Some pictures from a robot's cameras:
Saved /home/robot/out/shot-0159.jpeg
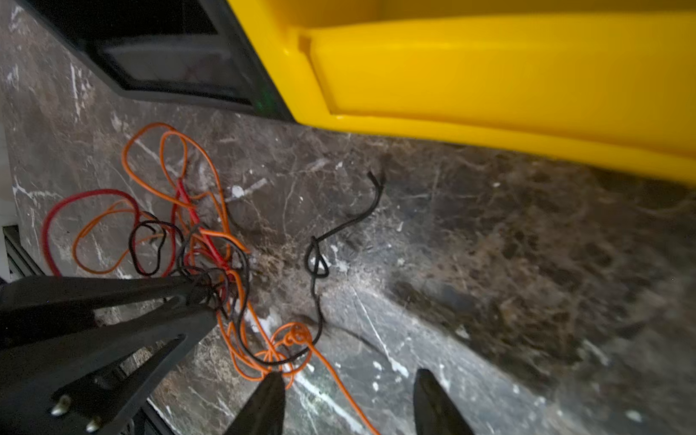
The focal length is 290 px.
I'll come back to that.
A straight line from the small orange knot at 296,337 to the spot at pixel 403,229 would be 8 cm long.
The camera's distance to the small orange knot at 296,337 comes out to 15 cm.
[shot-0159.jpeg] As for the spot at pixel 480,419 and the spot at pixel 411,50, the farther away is the spot at pixel 480,419.
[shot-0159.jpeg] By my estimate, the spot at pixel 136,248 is 23 cm from the camera.
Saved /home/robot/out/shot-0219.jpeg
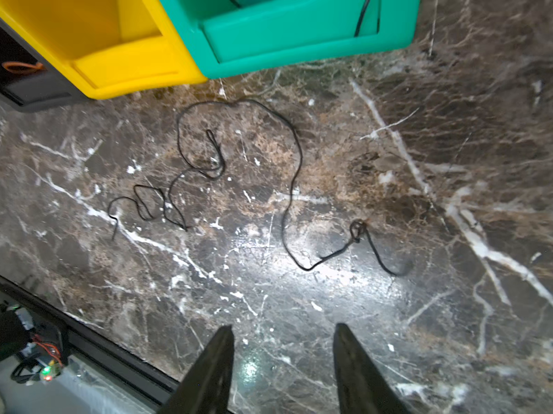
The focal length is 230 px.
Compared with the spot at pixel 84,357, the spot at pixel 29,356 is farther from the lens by 7 cm.
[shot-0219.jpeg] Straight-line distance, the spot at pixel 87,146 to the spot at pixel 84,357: 29 cm.
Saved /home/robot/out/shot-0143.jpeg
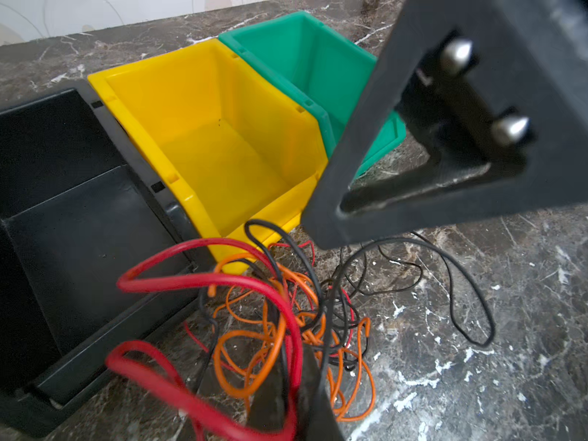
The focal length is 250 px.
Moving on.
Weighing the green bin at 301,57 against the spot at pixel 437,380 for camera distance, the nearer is the spot at pixel 437,380.
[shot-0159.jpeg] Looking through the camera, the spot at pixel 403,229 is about 11 cm away.
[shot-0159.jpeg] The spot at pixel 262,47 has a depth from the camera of 7 cm.
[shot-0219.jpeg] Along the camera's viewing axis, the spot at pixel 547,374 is 13 cm out.
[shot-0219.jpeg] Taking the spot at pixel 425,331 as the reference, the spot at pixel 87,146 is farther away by 11 cm.
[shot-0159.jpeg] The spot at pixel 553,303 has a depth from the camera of 9 cm.
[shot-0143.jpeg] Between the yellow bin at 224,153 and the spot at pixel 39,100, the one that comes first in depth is the spot at pixel 39,100.
